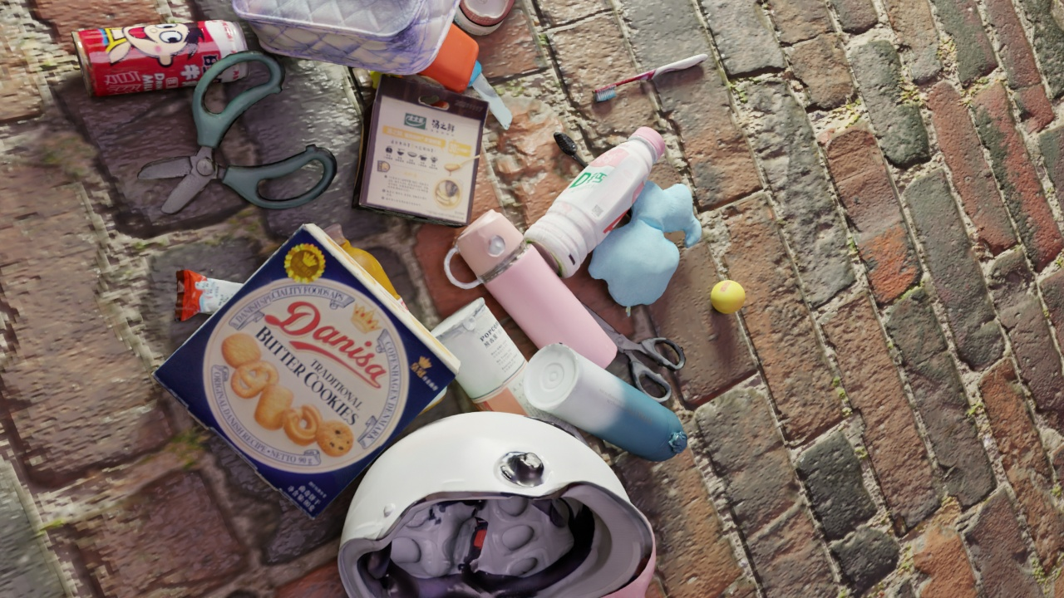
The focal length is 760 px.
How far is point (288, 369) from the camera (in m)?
0.627
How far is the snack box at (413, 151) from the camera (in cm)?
75.1
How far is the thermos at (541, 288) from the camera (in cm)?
78.6
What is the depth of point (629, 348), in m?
0.850
